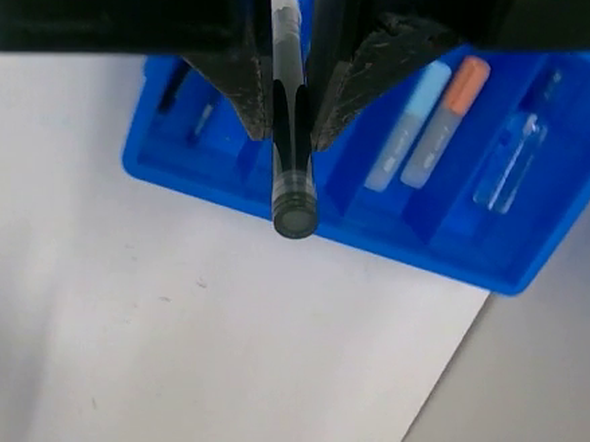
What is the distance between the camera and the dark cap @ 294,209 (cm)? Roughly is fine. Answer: 11 cm.
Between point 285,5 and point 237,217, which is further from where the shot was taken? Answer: Point 237,217.
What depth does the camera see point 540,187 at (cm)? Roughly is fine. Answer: It's about 45 cm away.
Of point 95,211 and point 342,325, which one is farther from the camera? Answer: Looks like point 342,325.
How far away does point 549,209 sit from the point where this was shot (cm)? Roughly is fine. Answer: Looks like 44 cm.
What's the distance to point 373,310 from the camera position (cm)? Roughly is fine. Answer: I'd say 55 cm.
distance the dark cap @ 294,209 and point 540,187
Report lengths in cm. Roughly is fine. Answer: approx 40 cm
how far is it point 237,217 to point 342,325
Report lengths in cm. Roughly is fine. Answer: They're about 17 cm apart.
